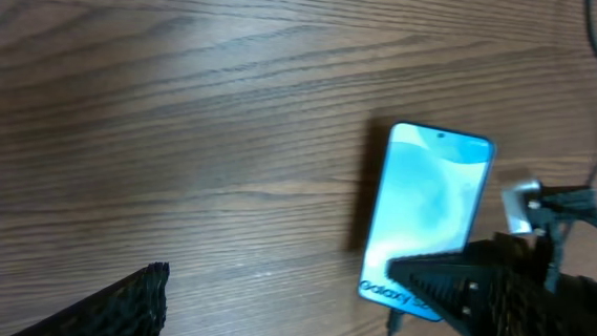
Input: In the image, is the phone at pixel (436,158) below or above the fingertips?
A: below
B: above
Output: B: above
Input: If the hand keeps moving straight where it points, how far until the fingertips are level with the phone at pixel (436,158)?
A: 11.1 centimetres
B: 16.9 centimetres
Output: B: 16.9 centimetres
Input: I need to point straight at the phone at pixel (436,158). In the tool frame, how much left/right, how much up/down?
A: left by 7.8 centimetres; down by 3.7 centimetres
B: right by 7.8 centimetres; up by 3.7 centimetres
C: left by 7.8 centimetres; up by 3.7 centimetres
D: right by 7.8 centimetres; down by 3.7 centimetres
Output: D: right by 7.8 centimetres; down by 3.7 centimetres
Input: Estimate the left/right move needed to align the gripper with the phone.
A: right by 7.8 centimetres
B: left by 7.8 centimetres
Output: A: right by 7.8 centimetres
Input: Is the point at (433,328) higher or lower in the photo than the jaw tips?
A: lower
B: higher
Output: A: lower
